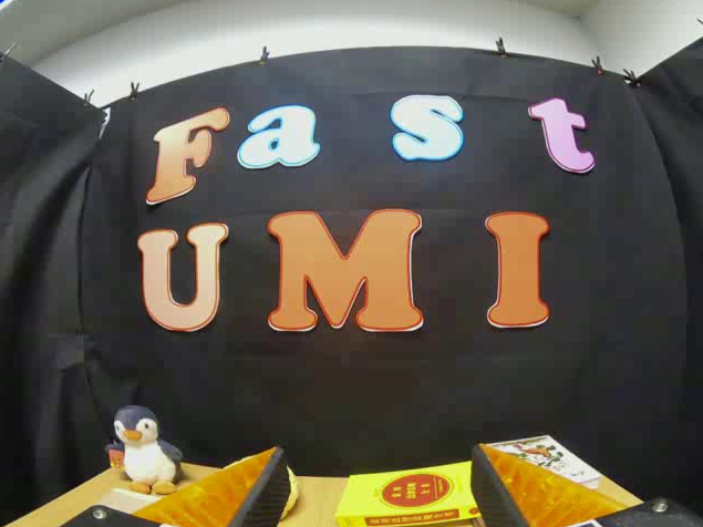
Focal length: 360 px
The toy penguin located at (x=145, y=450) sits 22 inches from the camera.
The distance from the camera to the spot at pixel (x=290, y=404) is 31 inches.
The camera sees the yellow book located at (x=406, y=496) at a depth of 19 inches.
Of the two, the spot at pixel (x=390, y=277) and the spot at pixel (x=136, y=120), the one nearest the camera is the spot at pixel (x=390, y=277).
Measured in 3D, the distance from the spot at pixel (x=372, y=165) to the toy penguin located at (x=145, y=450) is 35 inches.
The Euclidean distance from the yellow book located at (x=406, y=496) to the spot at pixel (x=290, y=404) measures 16 inches.
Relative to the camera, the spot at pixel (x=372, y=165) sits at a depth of 34 inches.
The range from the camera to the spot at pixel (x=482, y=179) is 33 inches.
